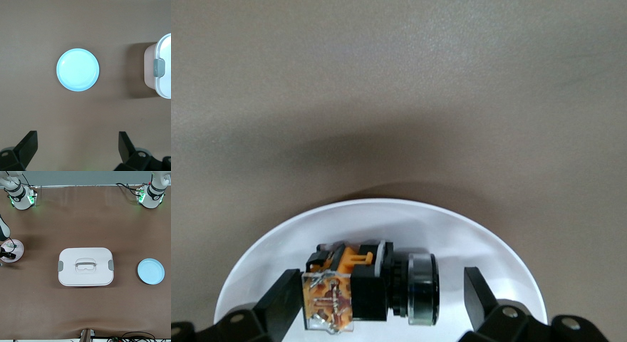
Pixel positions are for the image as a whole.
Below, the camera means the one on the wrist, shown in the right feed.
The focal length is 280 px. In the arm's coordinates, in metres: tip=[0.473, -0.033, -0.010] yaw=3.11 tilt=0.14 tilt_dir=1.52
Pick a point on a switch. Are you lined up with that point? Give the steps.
Switch: pixel (373, 285)
Where the gripper would land: (382, 272)
Offset right in the picture ≈ -0.002 m
Offset up in the picture ≈ 0.014 m (measured parallel to the ground, though from here the point appears below the landing spot)
Picture right, in the arm's axes = (cos(yaw), sin(yaw)) = (cos(3.11), sin(3.11)) = (-1.000, 0.032)
Picture up, in the arm's axes = (-sin(yaw), cos(yaw)) = (-0.032, -1.000)
Move = offset right * picture right + offset up * picture up = -0.002 * (-1.000, 0.032) + 0.014 * (-0.032, -1.000) = (0.002, -0.014) m
Target = tip + move = (0.473, -0.033) + (0.002, -0.014) = (0.475, -0.047) m
Length of the move = sqrt(0.002^2 + (-0.014)^2) = 0.014 m
Lined up (within 0.02 m)? 0.014 < 0.02, so yes
